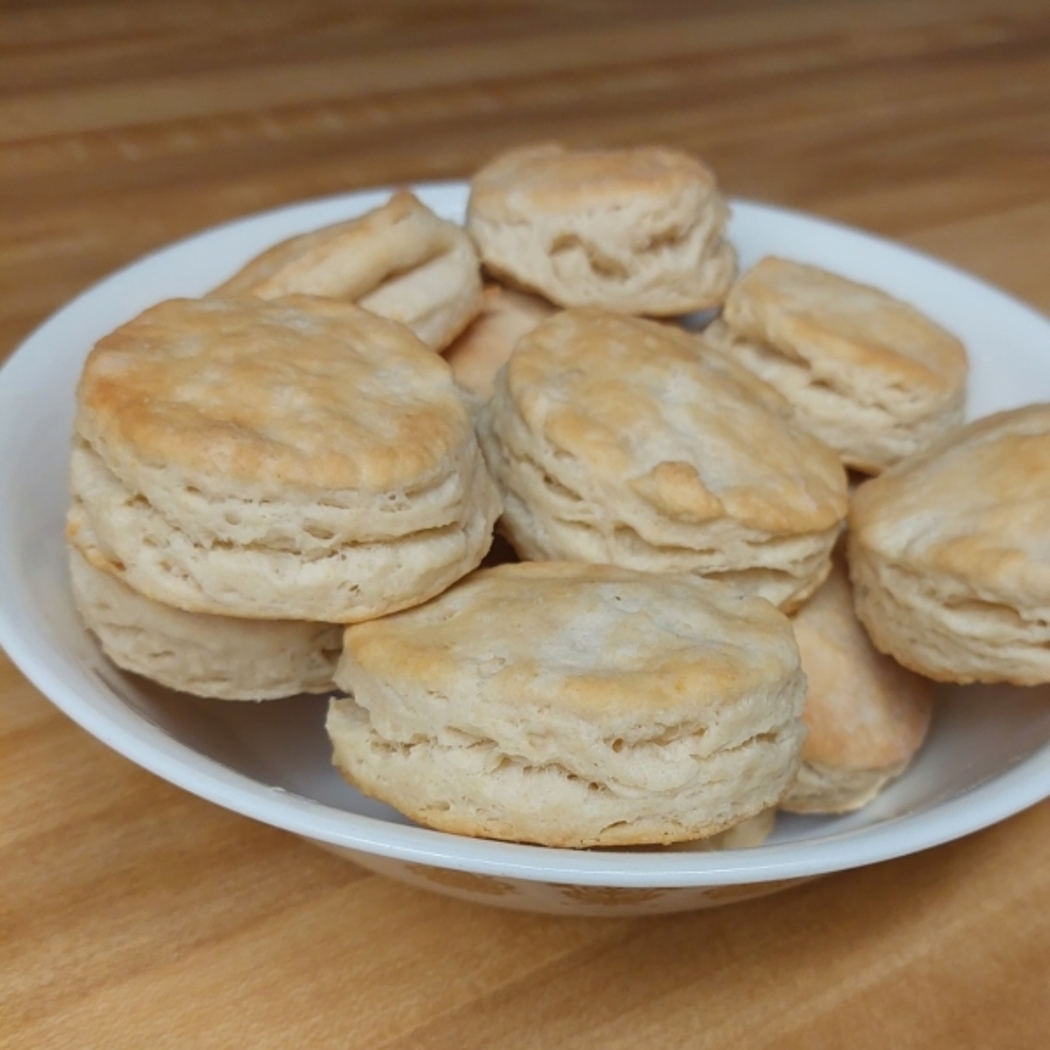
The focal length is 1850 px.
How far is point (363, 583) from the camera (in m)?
0.277
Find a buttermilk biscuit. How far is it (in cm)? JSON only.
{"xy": [573, 706], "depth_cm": 25.6}
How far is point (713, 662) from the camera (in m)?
0.266
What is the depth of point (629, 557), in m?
0.305
